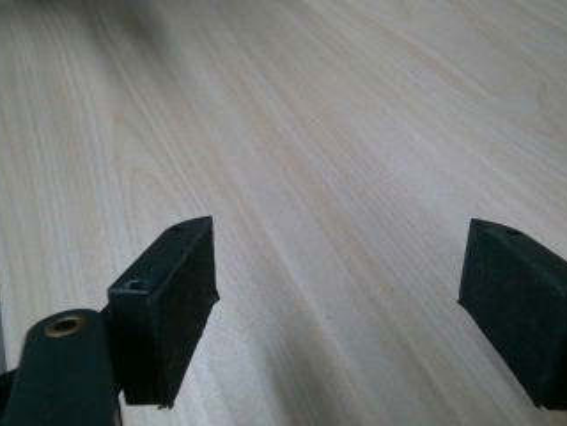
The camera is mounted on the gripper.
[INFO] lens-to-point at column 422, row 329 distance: 0.126 m
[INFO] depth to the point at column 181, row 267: 0.077 m
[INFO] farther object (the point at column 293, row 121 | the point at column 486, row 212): the point at column 293, row 121
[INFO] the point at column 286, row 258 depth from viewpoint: 0.148 m
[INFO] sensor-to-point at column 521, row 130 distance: 0.161 m
